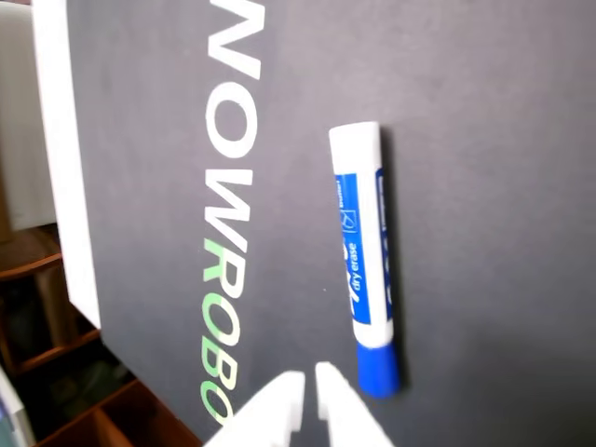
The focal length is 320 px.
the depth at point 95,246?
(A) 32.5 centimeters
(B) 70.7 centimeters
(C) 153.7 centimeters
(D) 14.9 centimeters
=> A
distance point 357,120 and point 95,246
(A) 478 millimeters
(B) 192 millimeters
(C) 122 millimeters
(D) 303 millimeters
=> D
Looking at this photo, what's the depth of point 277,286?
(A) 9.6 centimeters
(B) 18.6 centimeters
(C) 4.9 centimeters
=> B
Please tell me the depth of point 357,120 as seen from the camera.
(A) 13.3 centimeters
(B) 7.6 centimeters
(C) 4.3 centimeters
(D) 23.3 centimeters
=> A
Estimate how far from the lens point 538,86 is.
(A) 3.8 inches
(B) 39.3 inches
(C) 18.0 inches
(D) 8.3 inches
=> A
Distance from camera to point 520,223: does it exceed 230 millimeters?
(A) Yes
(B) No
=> B
